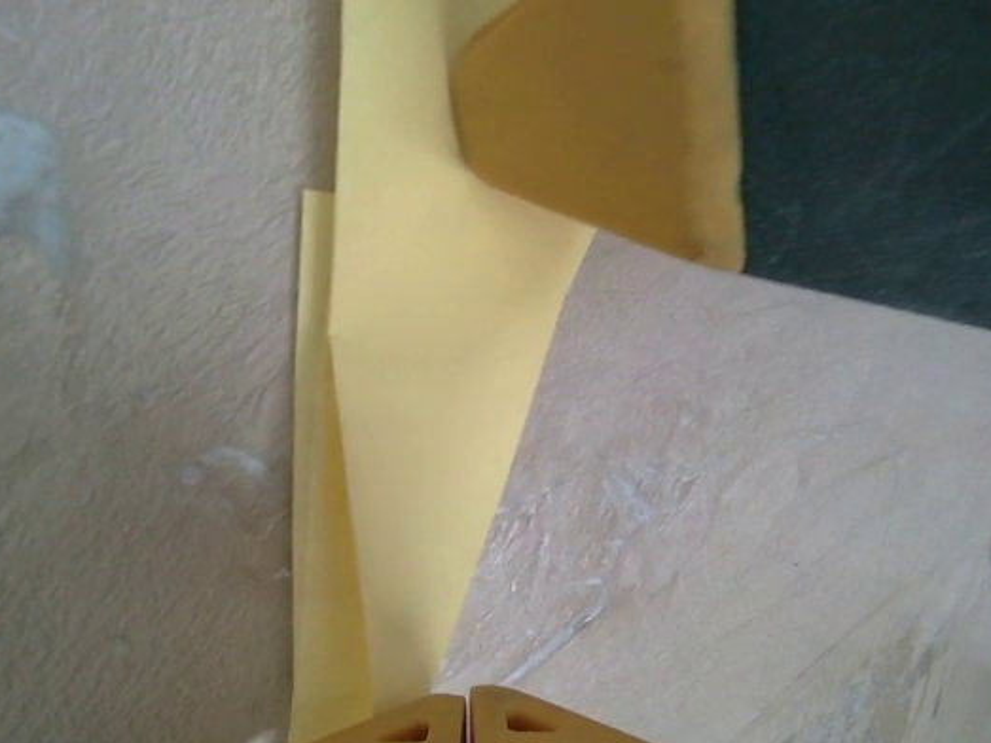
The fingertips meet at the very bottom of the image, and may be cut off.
### What's the offset between my fingertips and the yellow paper near (453,273), per axis of my own frame? Give it in mm. Say it as you would aloud.
left: one millimetre; up: fifty millimetres; forward: thirty millimetres

